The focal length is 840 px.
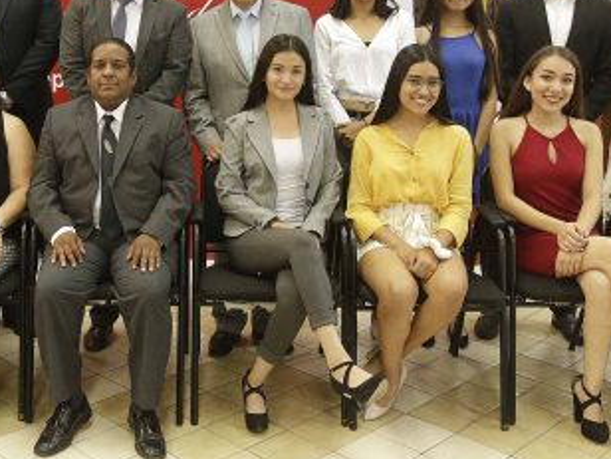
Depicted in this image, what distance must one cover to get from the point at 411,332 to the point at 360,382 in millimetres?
375

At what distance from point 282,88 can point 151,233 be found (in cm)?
69

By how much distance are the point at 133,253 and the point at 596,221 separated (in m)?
1.67

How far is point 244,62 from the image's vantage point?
328 cm

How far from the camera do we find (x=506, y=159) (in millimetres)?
3154

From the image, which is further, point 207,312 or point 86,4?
point 207,312

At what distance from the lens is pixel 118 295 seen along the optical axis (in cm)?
272

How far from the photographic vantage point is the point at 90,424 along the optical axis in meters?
2.84

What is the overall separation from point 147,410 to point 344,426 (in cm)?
68

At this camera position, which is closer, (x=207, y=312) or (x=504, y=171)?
(x=504, y=171)

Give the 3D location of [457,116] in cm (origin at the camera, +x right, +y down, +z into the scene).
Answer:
(58, -44, 334)

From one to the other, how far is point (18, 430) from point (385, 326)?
129cm

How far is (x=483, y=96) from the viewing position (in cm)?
336

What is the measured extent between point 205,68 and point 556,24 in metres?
1.42

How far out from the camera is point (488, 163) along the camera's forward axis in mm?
3356

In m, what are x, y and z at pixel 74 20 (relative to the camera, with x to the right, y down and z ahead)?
(-0.91, -0.82, 3.23)

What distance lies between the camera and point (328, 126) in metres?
3.10

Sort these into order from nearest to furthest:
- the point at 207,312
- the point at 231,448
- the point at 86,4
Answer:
the point at 231,448 → the point at 86,4 → the point at 207,312

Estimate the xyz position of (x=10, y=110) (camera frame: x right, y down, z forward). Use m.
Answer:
(-1.18, -0.48, 3.29)

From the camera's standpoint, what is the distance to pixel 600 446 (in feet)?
9.47

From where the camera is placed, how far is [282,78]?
2.94m

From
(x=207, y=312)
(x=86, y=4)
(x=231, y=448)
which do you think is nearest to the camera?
(x=231, y=448)
